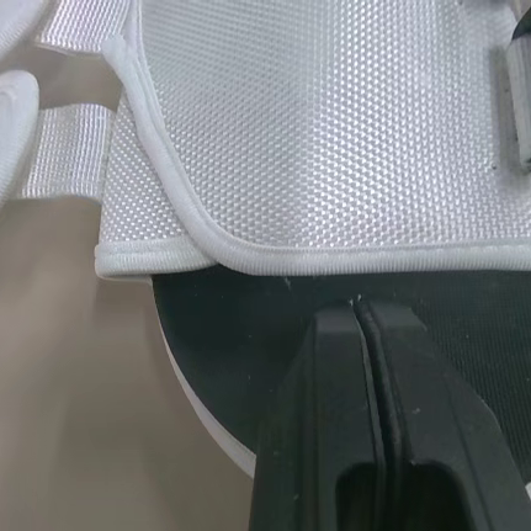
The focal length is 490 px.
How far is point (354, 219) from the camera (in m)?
0.10
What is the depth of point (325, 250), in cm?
9.6
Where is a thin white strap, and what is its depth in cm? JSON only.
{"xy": [530, 91], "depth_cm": 10.0}
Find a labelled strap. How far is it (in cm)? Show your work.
Position in the image: (73, 134)
Edge pixels: (61, 196), (75, 105)
Size in the image = √((75 − 61)² + (196 − 105)²) = 92 px
True size ≈ 2.3 cm
Depth = focal length × true size / size in the image = 490 × 2.3 / 92 = 12.2 cm
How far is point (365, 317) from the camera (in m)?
0.09
